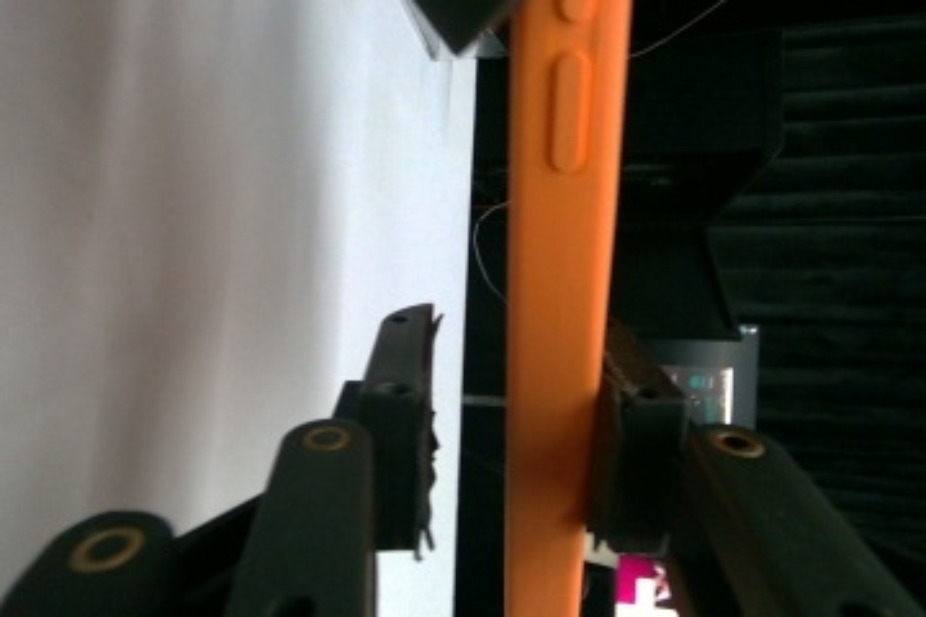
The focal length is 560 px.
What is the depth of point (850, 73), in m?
1.754
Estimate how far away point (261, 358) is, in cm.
17.0
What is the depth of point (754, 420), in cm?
177.7
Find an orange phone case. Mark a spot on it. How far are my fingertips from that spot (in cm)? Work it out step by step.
Where the fingertips would meet: at (486, 341), depth ≈ 11.2 cm
Orange phone case: at (556, 350), depth ≈ 7.9 cm
Forward = object depth - fingertip depth = 7.9 - 11.2 = -3.3 cm
Right of the fingertips ≈ 0.7 cm
Down from the fingertips ≈ -0.1 cm
Distance = √(forward² + right² + down²) = √((-3.3)² + 0.7² + (-0.1)²) = 3.4 cm
